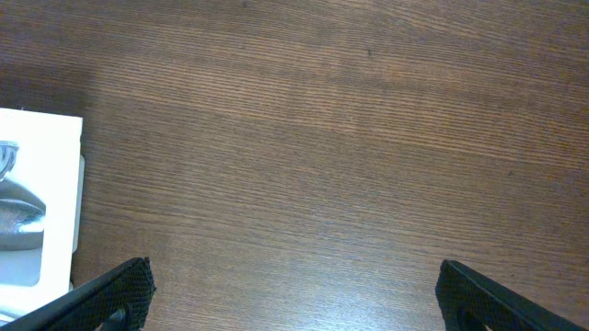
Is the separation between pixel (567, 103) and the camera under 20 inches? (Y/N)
Y

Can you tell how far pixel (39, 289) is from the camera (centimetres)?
19.2

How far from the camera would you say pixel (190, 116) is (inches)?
9.6

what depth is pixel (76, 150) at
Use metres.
0.191

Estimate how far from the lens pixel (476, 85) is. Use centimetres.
25.4

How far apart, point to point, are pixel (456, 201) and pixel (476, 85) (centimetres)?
10.1

